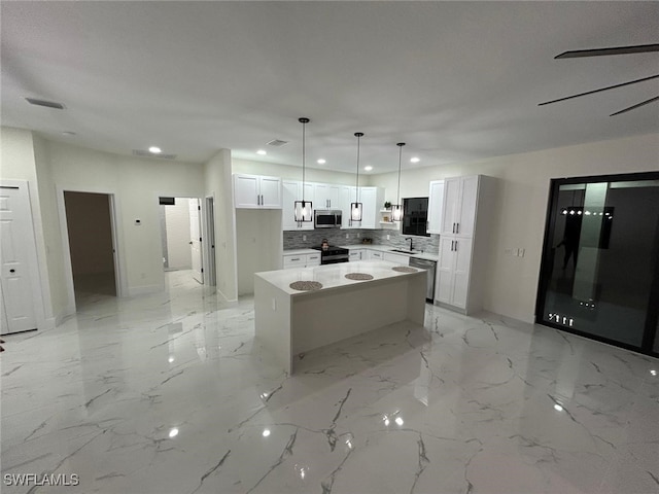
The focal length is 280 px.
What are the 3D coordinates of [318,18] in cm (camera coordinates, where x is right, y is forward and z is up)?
(-6, 151, 125)

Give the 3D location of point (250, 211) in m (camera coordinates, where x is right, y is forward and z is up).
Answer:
(-1.64, 5.74, 0.74)

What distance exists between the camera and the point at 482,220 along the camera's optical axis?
4.69 metres

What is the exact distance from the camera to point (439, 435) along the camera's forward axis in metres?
2.17

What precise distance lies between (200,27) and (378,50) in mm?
1079

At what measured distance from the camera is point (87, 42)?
1.73 meters

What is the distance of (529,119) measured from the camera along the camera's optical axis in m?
2.93

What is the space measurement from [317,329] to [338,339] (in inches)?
15.1

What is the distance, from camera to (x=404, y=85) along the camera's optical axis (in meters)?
2.25

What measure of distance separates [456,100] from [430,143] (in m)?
1.51

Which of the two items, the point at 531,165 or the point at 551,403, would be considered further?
the point at 531,165

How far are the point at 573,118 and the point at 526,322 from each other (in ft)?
10.2

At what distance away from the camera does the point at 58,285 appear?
14.1 feet

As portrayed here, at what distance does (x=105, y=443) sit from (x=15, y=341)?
2.84 meters

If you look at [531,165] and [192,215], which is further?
[192,215]

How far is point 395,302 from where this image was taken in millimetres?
4289

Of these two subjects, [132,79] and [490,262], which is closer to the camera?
[132,79]

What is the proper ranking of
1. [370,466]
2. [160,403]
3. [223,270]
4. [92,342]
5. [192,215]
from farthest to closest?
[192,215] → [223,270] → [92,342] → [160,403] → [370,466]

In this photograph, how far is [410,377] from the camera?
294 centimetres

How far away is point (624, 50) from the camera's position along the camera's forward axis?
3.90 ft

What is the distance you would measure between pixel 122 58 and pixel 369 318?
3.73m

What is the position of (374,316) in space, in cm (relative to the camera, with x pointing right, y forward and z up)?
(66, 406, -102)

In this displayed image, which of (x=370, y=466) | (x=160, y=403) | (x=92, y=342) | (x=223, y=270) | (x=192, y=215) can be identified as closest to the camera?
(x=370, y=466)
